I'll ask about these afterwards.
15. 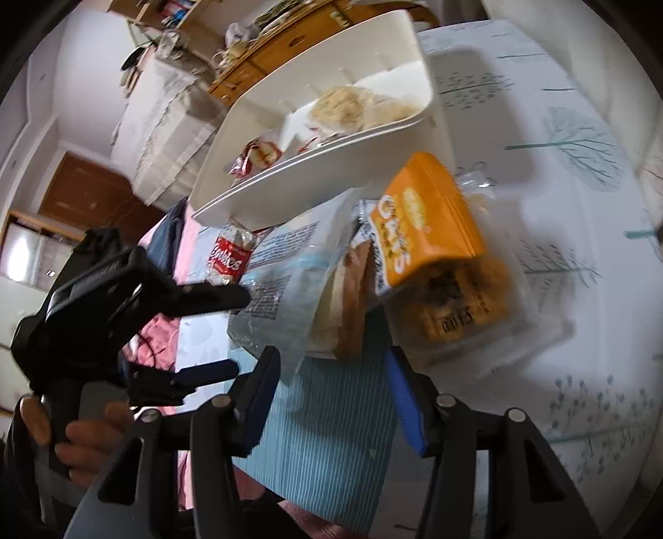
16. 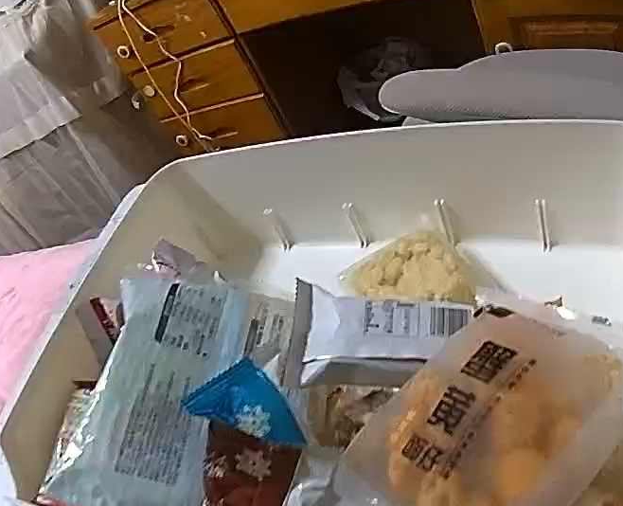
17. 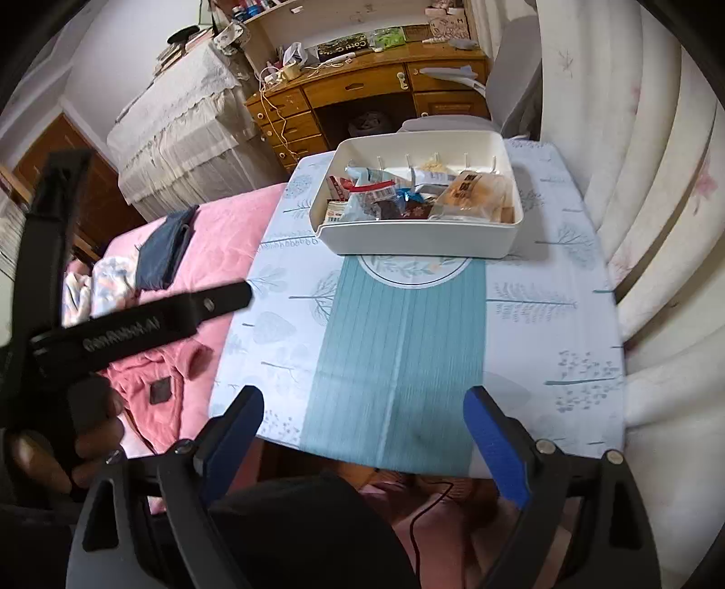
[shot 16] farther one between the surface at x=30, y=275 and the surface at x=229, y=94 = surface at x=229, y=94
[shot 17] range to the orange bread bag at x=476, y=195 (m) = 0.339
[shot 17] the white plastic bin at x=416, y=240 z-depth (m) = 0.379
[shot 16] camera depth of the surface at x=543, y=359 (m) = 0.180
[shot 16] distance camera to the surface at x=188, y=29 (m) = 1.208
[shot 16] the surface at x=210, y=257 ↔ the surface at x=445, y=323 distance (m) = 0.220
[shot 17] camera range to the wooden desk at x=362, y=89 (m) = 0.948
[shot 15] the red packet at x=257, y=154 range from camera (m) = 0.276
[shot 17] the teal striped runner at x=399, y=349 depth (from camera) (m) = 0.372
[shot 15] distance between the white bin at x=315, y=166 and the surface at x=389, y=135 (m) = 0.062
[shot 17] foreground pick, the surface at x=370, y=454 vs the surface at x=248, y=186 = surface at x=370, y=454
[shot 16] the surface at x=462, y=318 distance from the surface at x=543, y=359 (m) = 0.078
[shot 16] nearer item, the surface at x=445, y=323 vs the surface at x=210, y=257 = surface at x=445, y=323
